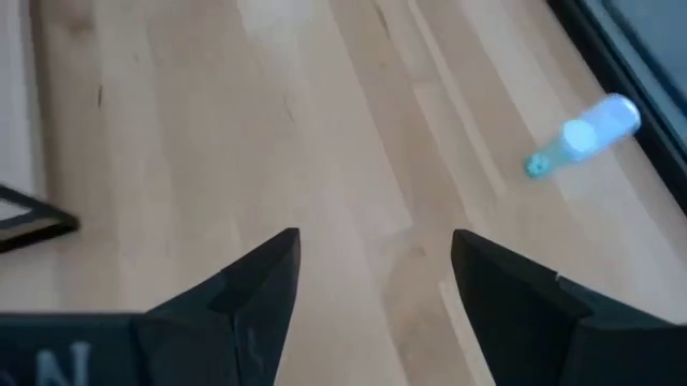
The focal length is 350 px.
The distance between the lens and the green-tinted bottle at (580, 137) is 262 mm.
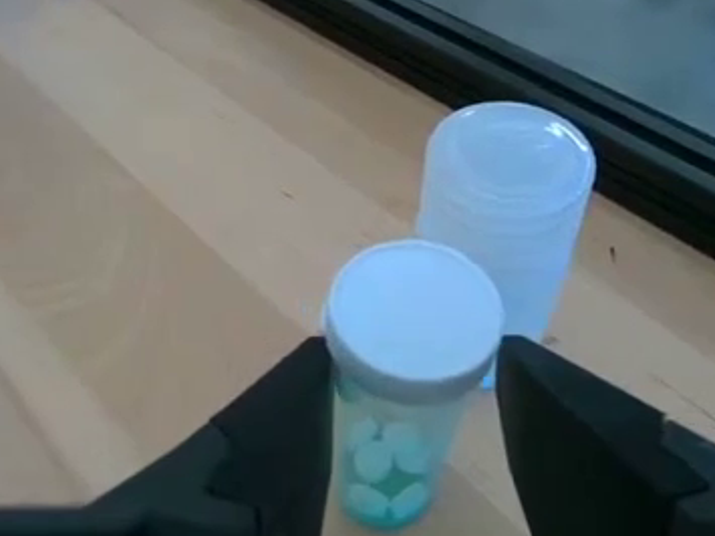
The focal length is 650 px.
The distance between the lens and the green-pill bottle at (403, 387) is 92 mm.
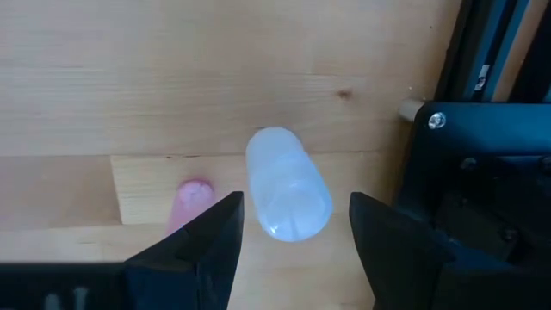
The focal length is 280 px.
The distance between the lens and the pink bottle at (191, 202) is 173 mm.
